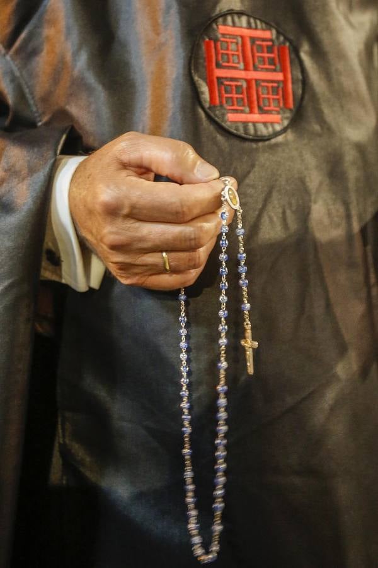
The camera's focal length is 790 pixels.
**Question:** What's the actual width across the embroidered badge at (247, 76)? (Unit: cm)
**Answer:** about 7.3 cm

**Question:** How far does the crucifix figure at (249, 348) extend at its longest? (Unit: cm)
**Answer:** about 3.2 cm

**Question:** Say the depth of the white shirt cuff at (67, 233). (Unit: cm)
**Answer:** about 51.4 cm

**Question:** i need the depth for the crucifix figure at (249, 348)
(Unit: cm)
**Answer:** about 49.0 cm

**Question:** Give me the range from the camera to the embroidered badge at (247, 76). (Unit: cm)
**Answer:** about 53.0 cm

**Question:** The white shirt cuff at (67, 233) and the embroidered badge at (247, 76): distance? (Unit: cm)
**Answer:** about 16.1 cm

